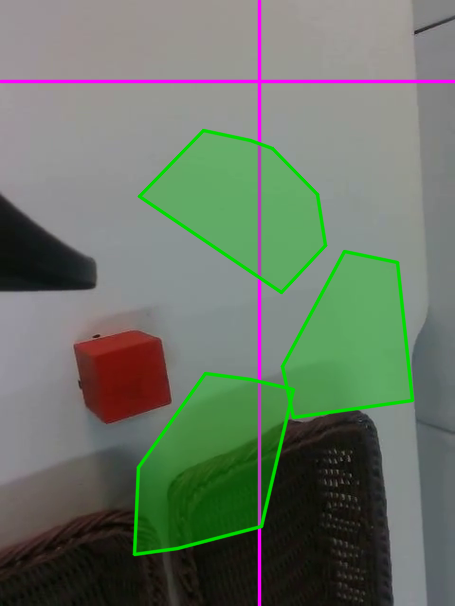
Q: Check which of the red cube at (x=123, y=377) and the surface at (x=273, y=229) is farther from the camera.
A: the surface at (x=273, y=229)
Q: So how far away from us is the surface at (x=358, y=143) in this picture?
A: roughly 53.1 centimeters
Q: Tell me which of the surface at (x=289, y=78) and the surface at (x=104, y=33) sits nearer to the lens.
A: the surface at (x=104, y=33)
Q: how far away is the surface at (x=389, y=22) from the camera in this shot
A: roughly 53.3 centimeters
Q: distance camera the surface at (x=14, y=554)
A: roughly 35.6 centimeters
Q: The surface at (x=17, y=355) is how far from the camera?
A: roughly 40.3 centimeters
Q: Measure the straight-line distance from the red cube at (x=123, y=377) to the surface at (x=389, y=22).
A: roughly 40.3 centimeters
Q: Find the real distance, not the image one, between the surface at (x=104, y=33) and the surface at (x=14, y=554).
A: roughly 34.7 centimeters
